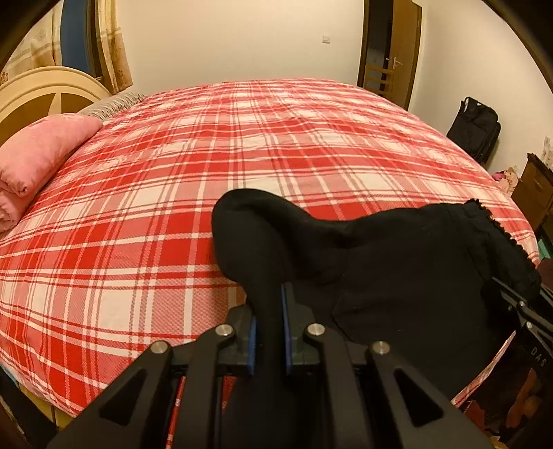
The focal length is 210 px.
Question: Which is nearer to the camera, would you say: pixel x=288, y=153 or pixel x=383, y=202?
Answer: Pixel x=383, y=202 is nearer.

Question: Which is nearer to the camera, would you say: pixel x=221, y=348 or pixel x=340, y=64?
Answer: Pixel x=221, y=348 is nearer.

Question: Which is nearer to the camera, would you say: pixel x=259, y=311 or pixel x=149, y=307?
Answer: Pixel x=259, y=311 is nearer.

